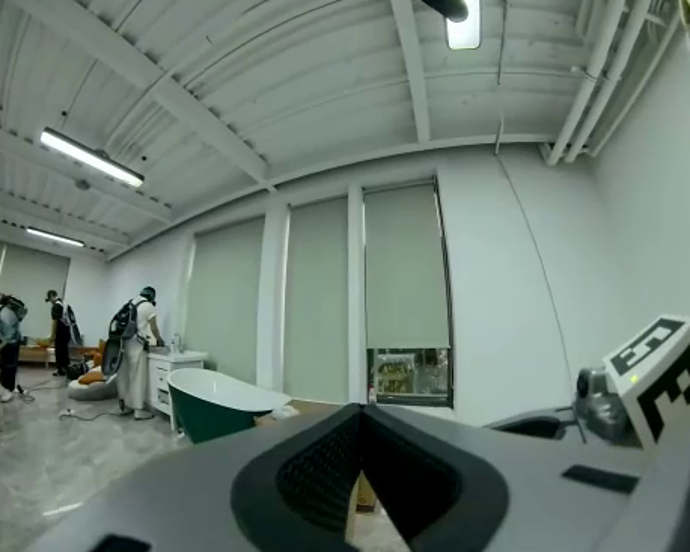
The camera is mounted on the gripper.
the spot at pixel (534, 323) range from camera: 1.40 meters
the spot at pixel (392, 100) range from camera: 1.64 meters
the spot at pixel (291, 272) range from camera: 2.41 meters
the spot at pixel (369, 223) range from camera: 2.23 meters
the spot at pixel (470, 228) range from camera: 1.74 meters
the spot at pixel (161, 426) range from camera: 1.82 meters
